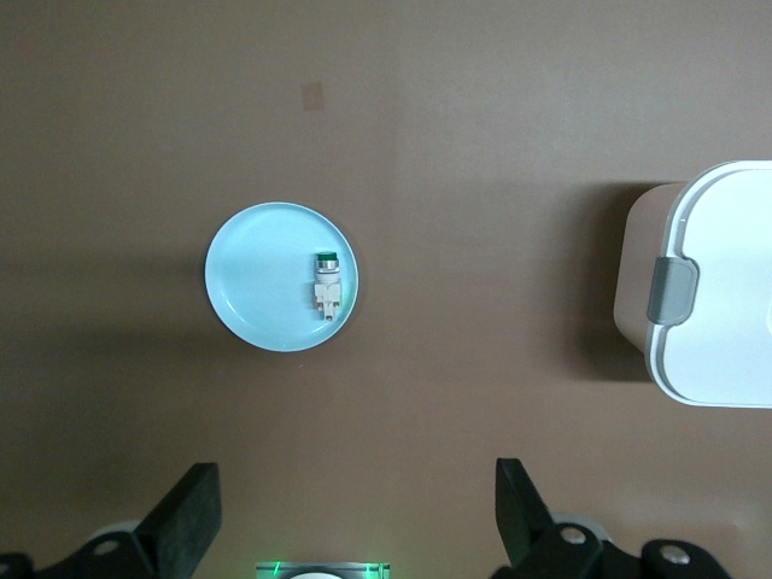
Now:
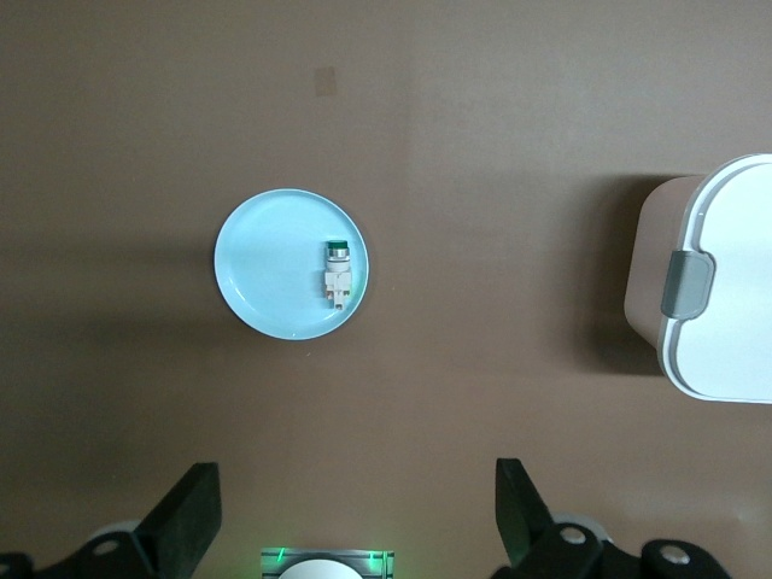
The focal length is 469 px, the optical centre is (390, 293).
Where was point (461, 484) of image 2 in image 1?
[456, 494]
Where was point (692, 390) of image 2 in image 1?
[681, 395]
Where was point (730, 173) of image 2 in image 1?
[710, 180]
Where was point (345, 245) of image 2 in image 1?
[334, 257]
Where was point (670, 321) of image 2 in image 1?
[656, 327]
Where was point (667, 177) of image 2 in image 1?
[652, 185]
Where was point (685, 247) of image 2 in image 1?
[669, 254]
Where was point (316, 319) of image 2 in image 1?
[307, 330]
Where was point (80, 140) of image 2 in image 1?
[72, 157]
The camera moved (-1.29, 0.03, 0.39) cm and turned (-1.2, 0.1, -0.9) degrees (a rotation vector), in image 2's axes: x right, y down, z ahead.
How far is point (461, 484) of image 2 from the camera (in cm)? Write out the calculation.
Match in image 1: (456, 494)
Lens distortion: small
With the camera's turn undone = (456, 494) rotated by (1.2, -0.1, 0.9) degrees = (452, 483)
Disparity in x = 452 - 461 = -9 px, too small to triangulate
Depth ≈ 66.2 cm
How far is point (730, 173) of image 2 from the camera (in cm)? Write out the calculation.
Match in image 1: (710, 180)
Lens distortion: small
With the camera's turn undone = (710, 180) rotated by (1.2, -0.1, 0.9) degrees = (712, 175)
Disparity in x = 712 - 730 = -18 px
Pixels from centre = 712 - 390 = 322 px
Depth = (focal length * move right - pixels from centre * move ahead) / disparity = (469 * (-1.29) - 322 * 0.39) / (-18) = (-605.01 - 125.58) / (-18) = -730.59 / (-18) = 40.6 cm
